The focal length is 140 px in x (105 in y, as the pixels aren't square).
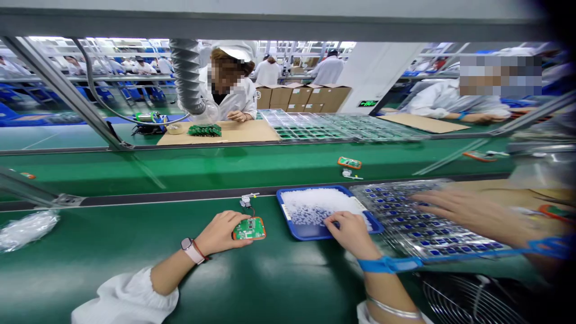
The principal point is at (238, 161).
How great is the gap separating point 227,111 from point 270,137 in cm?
42.1

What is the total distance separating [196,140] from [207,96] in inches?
16.63

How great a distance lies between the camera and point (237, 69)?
2.321 ft

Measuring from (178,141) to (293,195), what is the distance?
60.6 centimetres

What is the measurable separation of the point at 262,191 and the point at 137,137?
0.81m

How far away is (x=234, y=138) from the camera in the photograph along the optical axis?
0.72 m

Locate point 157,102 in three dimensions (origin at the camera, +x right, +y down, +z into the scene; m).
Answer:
(-2.447, -2.370, 4.225)

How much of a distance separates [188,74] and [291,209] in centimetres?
60.6

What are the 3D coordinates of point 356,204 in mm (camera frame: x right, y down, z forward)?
(329, 161, 393)

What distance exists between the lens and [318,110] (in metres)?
2.73

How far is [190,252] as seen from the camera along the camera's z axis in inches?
10.68

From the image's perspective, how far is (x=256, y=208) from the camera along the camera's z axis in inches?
16.42

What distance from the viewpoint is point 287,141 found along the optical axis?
720mm

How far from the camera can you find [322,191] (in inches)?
16.88

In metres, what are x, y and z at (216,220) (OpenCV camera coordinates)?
(-0.054, 0.187, 0.335)

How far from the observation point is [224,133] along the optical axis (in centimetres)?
77.9

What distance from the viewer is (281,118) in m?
0.98
